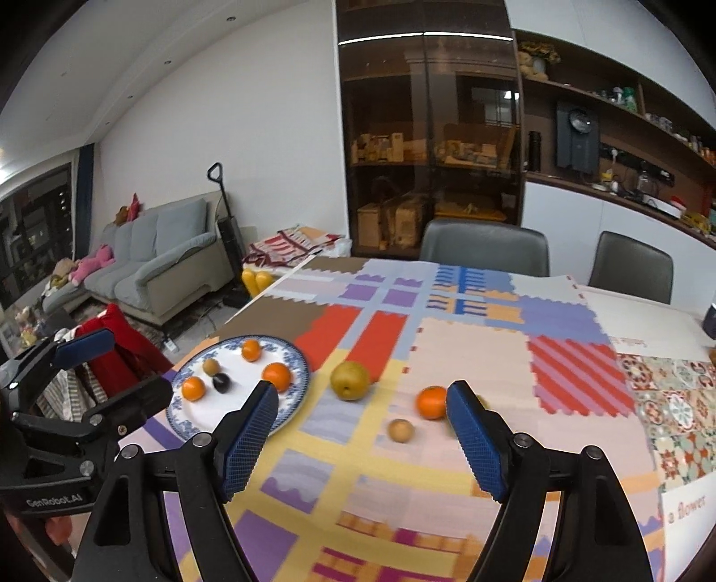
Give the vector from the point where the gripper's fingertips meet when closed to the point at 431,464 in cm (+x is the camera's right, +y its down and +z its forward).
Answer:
(7.0, 12.5, 11.8)

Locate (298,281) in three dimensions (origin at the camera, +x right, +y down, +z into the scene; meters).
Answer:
(-0.152, -0.065, 0.646)

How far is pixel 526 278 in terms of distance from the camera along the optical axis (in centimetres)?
61.4

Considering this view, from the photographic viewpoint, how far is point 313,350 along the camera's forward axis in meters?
0.422

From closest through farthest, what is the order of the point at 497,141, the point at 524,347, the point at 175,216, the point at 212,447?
the point at 212,447 → the point at 524,347 → the point at 497,141 → the point at 175,216

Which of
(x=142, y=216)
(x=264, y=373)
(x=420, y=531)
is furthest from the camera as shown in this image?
(x=142, y=216)

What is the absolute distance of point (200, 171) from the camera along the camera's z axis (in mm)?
1864

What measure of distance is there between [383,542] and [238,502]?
0.148 metres

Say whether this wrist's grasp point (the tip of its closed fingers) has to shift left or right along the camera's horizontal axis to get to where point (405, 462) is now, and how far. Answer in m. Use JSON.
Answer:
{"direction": "right", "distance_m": 0.044}

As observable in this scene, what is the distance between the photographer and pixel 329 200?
5.528 ft

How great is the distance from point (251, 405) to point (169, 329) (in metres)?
2.253

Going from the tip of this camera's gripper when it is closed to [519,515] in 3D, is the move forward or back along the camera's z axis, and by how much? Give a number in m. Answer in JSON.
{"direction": "back", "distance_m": 0.085}

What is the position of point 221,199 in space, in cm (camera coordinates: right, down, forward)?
(-108.6, -84.1, 180.7)

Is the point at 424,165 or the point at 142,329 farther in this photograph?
the point at 142,329

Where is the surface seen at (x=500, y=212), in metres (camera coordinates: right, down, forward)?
(0.709, -0.495, 1.231)

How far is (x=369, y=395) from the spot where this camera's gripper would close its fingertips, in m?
0.223

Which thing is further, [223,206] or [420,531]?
[223,206]

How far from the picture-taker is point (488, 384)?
337 mm

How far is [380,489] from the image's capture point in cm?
22.7

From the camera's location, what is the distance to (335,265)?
0.718m

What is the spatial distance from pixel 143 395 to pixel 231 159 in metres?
2.222

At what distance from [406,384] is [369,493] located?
158mm

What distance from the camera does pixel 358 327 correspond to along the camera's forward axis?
47.0 centimetres

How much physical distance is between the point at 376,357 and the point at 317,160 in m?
1.572

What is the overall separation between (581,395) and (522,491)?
36.7 centimetres

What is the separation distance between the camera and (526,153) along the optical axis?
1.038m
